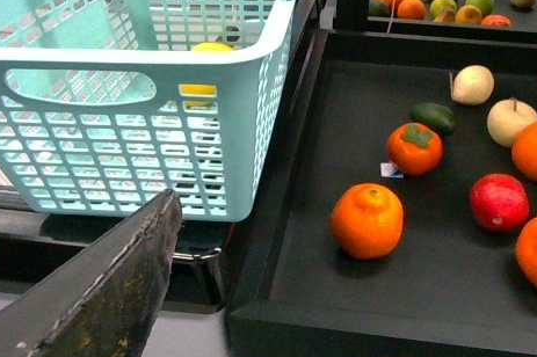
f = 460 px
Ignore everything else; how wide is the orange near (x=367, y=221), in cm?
8.9
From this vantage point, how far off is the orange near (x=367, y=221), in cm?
53.3
